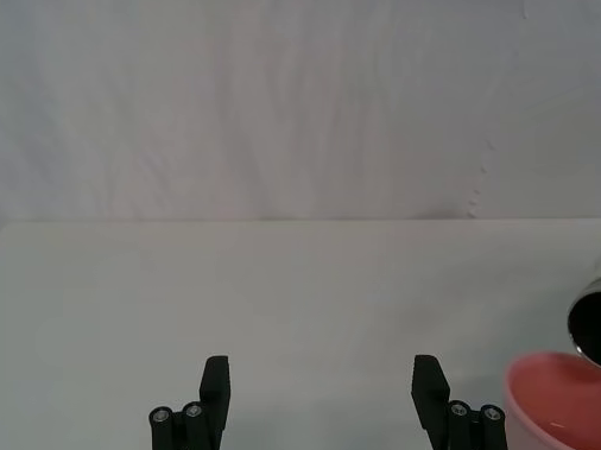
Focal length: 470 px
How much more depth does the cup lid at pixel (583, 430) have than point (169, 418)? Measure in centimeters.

13.1 cm

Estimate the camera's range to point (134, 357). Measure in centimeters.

37.9 cm

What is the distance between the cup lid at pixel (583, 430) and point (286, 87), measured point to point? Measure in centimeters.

41.7 cm

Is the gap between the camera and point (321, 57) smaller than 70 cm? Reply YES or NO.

YES

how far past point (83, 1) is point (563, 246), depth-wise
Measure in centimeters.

12.1 cm

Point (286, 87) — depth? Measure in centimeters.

53.1 cm

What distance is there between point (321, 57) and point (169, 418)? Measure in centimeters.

45.4 cm

